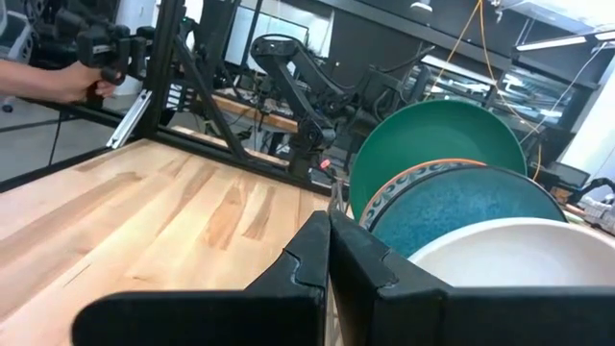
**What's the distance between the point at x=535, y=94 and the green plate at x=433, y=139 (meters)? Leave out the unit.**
4.22

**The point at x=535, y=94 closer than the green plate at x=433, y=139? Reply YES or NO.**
NO

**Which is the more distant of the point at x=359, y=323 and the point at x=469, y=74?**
point at x=469, y=74

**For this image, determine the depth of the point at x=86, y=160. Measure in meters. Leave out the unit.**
0.51

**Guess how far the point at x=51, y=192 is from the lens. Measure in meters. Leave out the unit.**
0.40

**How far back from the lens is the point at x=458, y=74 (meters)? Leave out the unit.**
3.97

